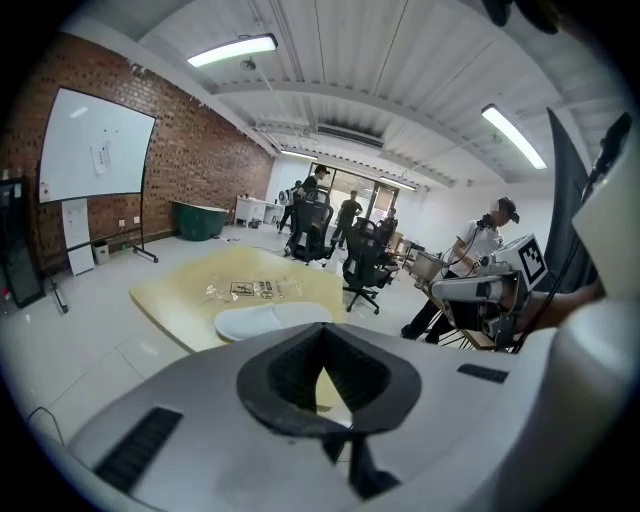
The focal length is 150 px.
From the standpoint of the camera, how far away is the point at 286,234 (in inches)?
175.73

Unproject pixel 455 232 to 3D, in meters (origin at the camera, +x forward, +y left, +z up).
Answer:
(3.235, -3.546, 0.509)

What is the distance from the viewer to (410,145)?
2.678 metres

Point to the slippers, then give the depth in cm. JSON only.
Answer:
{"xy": [269, 321], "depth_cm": 32.8}

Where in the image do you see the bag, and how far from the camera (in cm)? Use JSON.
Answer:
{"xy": [250, 291], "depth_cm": 46.1}

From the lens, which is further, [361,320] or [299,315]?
[361,320]

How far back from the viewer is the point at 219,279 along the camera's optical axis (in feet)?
1.499

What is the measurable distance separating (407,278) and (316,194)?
3.402m

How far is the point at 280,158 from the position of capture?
471.0cm

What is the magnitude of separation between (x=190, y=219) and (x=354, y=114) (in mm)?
3584

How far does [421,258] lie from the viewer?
146.64 inches

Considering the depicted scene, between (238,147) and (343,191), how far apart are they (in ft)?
10.859

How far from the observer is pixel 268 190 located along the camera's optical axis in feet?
16.326

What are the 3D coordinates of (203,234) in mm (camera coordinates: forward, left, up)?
(2338, 2152, 313)

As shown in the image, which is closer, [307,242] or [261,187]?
[307,242]

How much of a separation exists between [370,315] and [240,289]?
173.8 centimetres

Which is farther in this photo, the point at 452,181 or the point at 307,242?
the point at 452,181

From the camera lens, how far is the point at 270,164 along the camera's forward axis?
4917 mm

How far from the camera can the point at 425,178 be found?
3.917 m
